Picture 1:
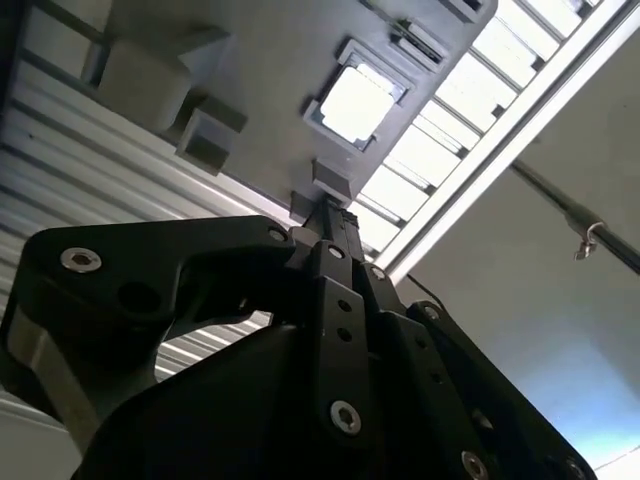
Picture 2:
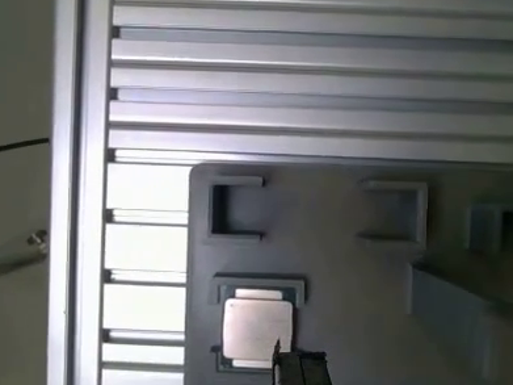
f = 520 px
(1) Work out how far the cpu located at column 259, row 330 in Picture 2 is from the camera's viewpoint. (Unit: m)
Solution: 0.318 metres
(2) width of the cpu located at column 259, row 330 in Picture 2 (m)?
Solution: 0.043 metres
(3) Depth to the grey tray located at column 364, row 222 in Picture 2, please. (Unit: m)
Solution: 0.329 metres
